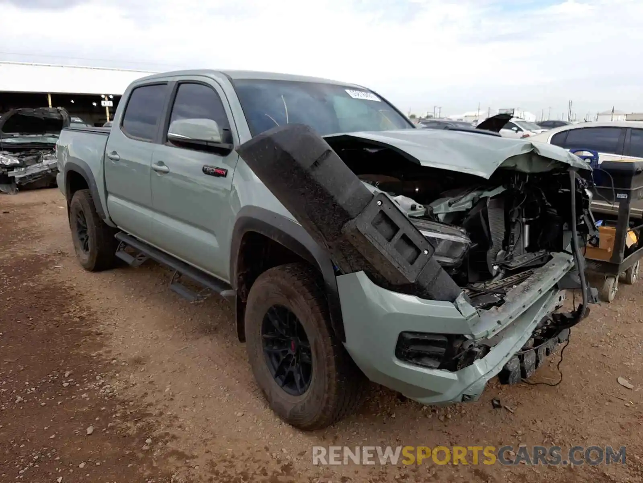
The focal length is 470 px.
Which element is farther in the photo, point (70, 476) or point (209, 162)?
point (209, 162)

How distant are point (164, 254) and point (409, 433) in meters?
2.54

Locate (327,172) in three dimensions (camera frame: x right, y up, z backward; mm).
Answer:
(23, 277, -1896)

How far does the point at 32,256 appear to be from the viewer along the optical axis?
636 centimetres

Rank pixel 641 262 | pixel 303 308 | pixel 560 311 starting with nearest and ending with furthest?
pixel 303 308
pixel 560 311
pixel 641 262

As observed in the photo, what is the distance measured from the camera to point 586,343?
392 centimetres

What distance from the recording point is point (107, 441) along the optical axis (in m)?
2.69

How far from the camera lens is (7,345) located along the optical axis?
3.79 m

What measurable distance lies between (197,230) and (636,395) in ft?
10.6

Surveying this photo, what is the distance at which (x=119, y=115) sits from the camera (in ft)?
15.4

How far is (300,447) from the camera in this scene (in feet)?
8.72

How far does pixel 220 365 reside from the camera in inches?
139

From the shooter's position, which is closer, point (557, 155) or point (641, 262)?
point (557, 155)

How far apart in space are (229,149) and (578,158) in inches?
87.5

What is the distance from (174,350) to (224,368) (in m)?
0.55

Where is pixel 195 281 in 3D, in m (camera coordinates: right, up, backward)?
(-0.96, -0.31, -3.62)

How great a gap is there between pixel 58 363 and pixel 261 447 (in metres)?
1.87

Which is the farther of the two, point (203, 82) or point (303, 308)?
point (203, 82)

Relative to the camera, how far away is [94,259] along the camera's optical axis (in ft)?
17.7

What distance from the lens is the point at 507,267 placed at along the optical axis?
9.42ft

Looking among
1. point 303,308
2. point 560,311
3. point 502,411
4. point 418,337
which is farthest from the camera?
point 560,311

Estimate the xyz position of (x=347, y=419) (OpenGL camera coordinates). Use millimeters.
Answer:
(161, -1091, -2908)

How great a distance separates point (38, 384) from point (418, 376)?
2664 mm
